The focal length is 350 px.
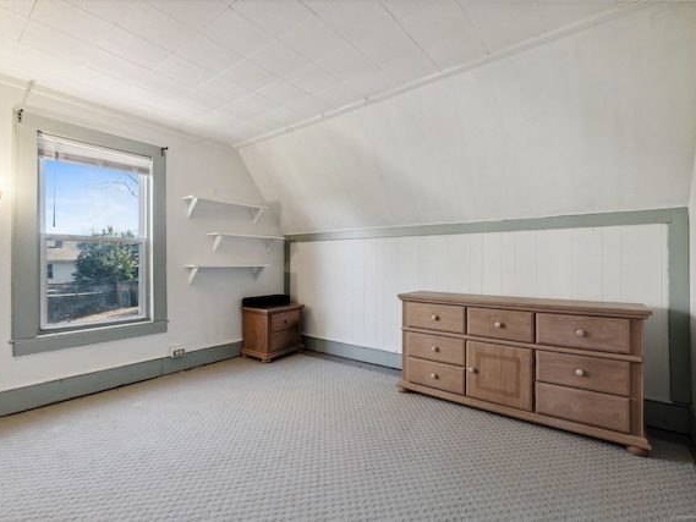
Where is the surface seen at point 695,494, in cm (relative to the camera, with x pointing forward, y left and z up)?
(172, -166, -112)

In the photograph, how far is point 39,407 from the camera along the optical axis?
267 cm

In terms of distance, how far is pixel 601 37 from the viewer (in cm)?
187

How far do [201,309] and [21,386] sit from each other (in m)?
1.50

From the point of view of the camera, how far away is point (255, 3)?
5.64 feet

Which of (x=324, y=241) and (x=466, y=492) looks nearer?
(x=466, y=492)

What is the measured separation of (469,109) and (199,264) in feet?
9.56

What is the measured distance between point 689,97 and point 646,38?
0.44 metres

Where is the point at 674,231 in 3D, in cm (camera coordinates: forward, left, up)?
(241, -219, 20)

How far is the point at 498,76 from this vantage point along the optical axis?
7.35 feet

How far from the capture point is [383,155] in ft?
10.2

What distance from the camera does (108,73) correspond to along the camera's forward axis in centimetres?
241

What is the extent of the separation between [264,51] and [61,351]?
2748mm

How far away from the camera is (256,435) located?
89.7 inches

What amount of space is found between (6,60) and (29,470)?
251 cm

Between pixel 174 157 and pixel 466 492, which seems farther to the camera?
pixel 174 157

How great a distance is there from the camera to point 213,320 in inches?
152

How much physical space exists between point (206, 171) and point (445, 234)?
2.59m

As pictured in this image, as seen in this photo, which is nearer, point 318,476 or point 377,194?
point 318,476

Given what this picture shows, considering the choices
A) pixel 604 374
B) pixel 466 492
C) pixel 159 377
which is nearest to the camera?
pixel 466 492

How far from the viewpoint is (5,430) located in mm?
2314

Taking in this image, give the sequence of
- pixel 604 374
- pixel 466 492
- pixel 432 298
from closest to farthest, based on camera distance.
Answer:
pixel 466 492, pixel 604 374, pixel 432 298

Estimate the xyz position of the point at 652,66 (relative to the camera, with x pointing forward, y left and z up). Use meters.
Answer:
(1.91, -1.62, 1.04)
